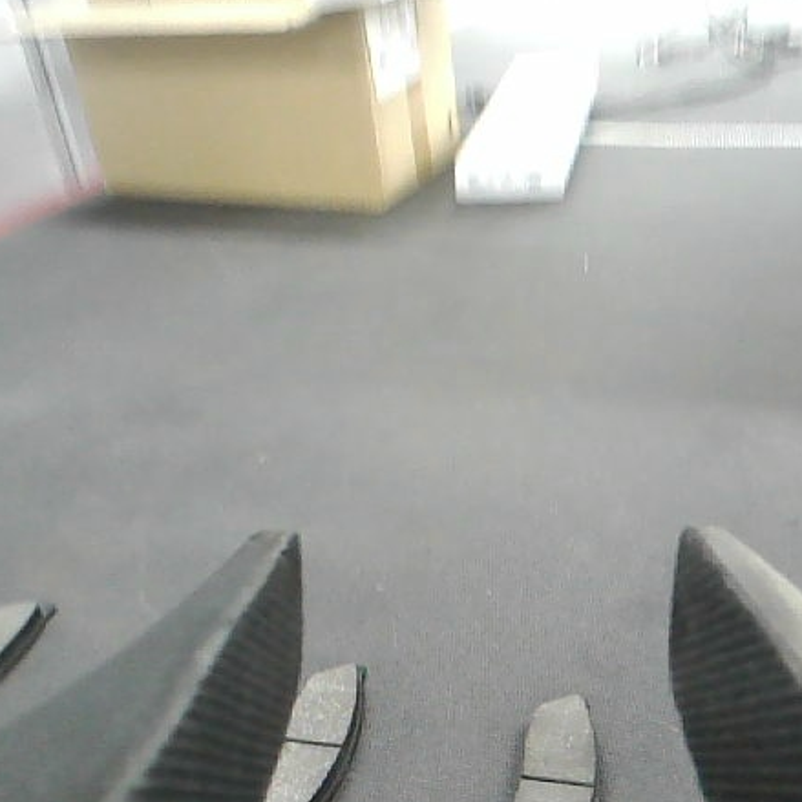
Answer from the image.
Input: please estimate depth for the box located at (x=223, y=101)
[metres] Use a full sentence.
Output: Seen from the camera, the box located at (x=223, y=101) lies at a depth of 1.15m.
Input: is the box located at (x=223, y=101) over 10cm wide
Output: yes
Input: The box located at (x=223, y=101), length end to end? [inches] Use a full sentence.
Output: The estimate for the length of the box located at (x=223, y=101) is 20in.
